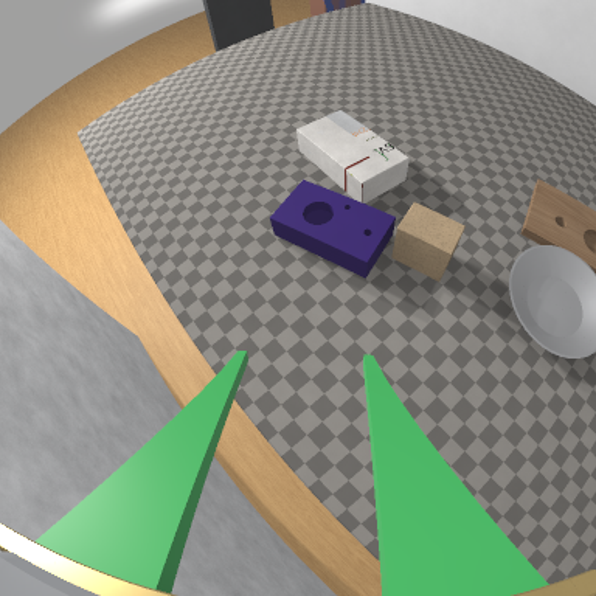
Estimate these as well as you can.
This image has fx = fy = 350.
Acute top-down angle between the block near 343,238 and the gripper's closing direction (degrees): 29 deg
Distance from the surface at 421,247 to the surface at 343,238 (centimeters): 8.6 centimeters
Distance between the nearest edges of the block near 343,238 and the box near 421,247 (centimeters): 1.4 centimeters
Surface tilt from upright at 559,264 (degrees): 56 deg
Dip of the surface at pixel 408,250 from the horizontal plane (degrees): 90 deg
